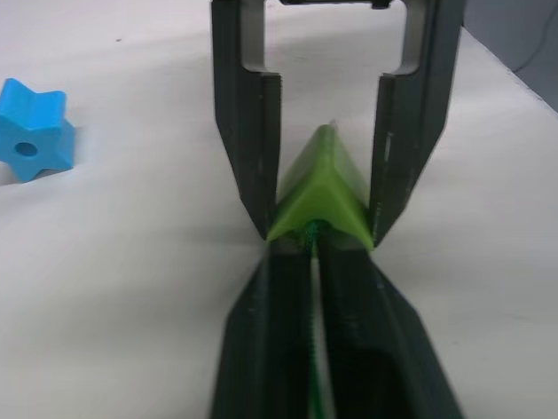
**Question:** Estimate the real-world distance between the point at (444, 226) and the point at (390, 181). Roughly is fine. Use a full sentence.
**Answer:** A string stretched from the point at (444, 226) to the point at (390, 181) would measure 3 centimetres.

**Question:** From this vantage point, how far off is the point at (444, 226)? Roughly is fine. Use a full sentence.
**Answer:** Seen from the camera, the point at (444, 226) lies at a depth of 11 centimetres.

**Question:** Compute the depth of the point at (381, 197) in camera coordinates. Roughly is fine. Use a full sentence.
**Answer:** Along the camera's viewing axis, the point at (381, 197) is 10 centimetres out.

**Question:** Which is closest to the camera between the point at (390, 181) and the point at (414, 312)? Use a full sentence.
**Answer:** Looking at the point at (390, 181) and the point at (414, 312), what sits nearer the lens is the point at (414, 312).

